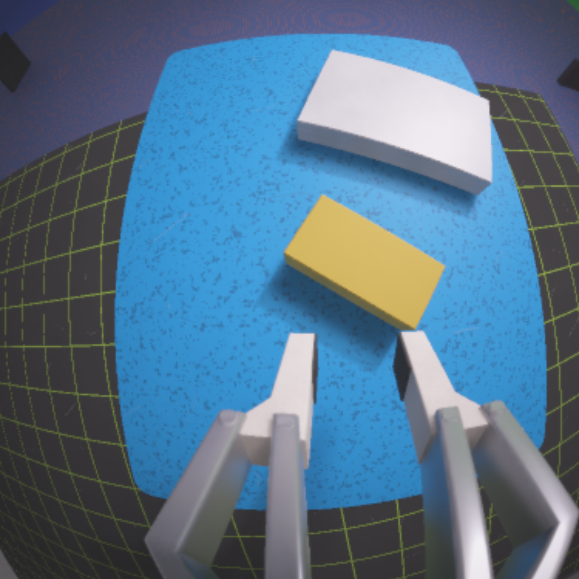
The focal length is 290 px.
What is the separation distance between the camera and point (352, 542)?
156 millimetres

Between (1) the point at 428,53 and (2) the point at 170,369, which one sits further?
(1) the point at 428,53

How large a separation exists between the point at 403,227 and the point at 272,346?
4.60 inches

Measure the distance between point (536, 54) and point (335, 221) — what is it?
7.830ft

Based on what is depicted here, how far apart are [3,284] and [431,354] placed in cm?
37.6

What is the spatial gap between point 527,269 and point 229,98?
0.936 feet

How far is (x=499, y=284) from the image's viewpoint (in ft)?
0.563

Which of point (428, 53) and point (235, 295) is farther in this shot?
point (428, 53)

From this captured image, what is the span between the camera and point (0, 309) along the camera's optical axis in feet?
0.669

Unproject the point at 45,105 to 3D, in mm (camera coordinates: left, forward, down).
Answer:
(1658, 1157, -1111)

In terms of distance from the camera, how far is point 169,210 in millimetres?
197

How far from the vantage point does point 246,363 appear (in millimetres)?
179

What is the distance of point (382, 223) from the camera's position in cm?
18.4

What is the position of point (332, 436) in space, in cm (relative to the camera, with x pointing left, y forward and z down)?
(-2.5, 16.8, 9.4)

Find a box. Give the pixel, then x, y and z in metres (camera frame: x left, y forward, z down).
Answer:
(365, 264), at (-0.041, 0.154, -0.013)

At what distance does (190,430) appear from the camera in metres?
0.175

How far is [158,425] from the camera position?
0.177 m
